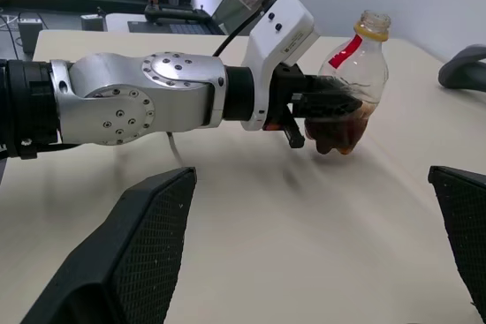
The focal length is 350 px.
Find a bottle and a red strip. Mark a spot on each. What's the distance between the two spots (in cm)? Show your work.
Bottle: pixel (356, 63), depth ≈ 33.2 cm
Red strip: pixel (340, 56), depth ≈ 33.7 cm
Gap across the image ≈ 1.6 cm
Depth gap = 33.7 - 33.2 = 0.5 cm
Straight-line distance = sqrt(gap across the image^2 + depth gap^2) = sqrt(1.6^2 + 0.5^2) = 1.7 cm
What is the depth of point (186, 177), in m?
0.095
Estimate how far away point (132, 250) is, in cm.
6.4
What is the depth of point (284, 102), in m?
0.321
